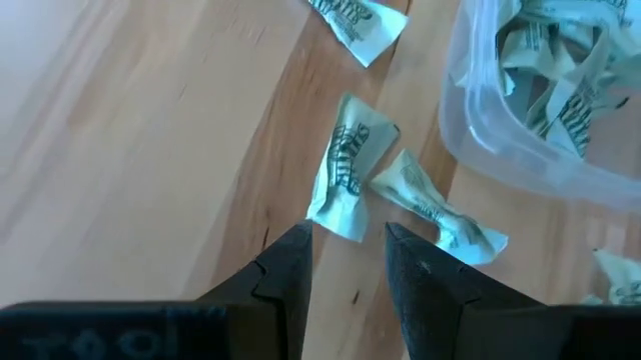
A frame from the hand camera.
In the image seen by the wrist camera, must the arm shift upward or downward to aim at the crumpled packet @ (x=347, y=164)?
up
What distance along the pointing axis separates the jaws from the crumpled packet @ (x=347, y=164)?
roughly 2.6 centimetres
